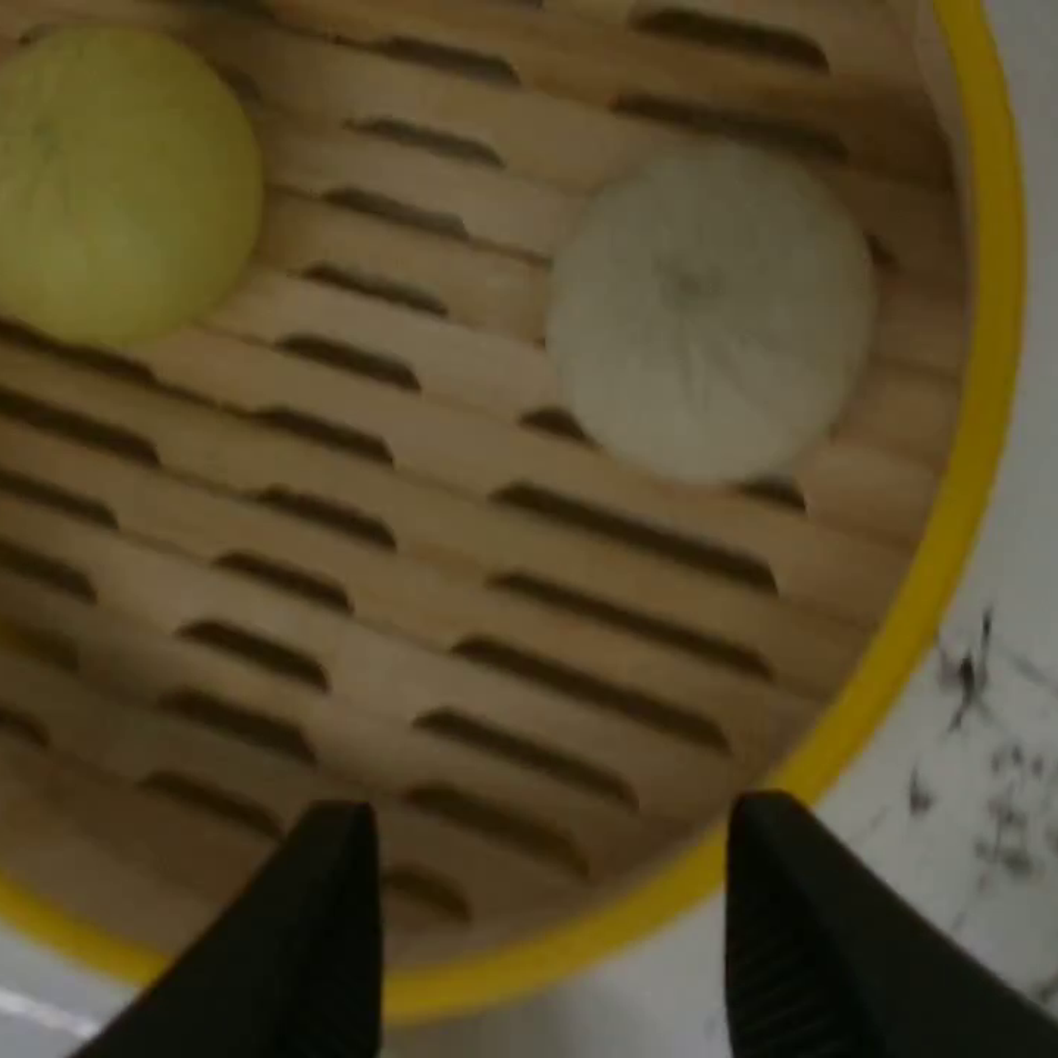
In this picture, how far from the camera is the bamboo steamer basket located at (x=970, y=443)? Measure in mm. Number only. 200
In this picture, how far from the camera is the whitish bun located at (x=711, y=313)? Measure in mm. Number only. 224
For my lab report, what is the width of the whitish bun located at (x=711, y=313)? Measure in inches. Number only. 2.2
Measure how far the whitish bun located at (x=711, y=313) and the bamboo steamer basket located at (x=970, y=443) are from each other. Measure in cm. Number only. 4.8
